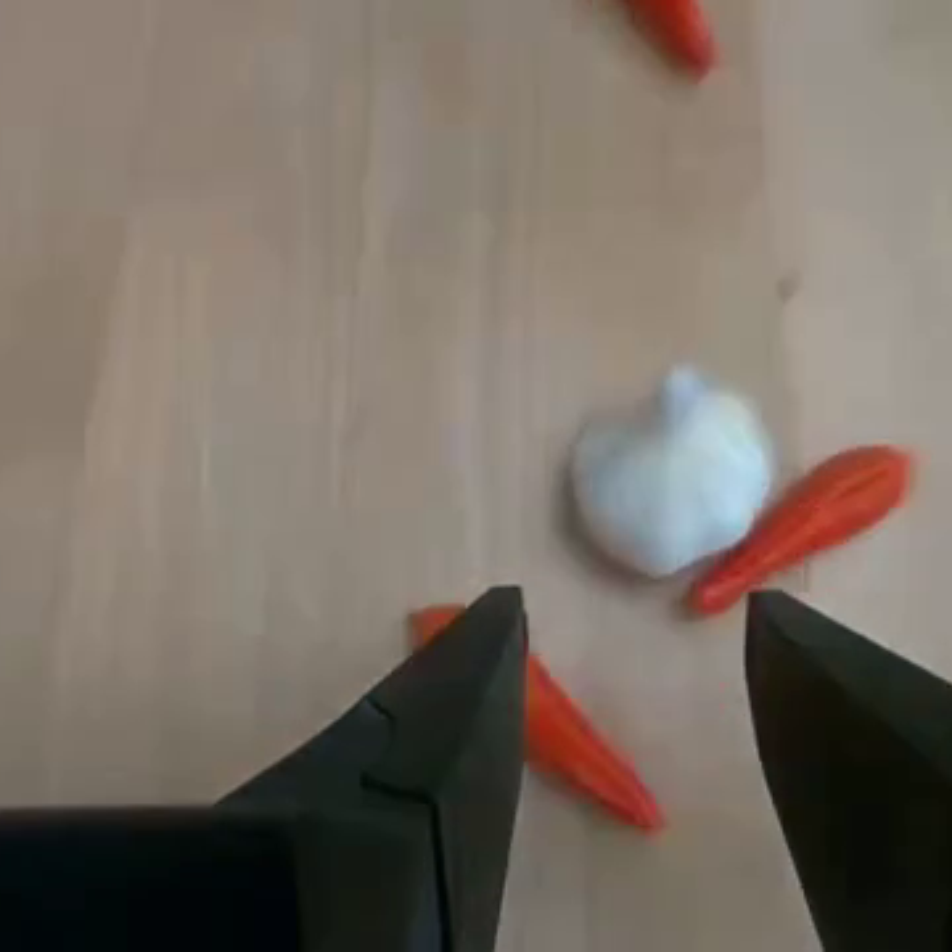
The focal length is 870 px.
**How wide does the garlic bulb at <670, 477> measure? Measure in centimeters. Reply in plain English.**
Edge to edge, the garlic bulb at <670, 477> spans 3.6 centimeters.

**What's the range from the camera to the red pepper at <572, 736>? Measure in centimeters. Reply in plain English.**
The scene depth at the red pepper at <572, 736> is 14.9 centimeters.

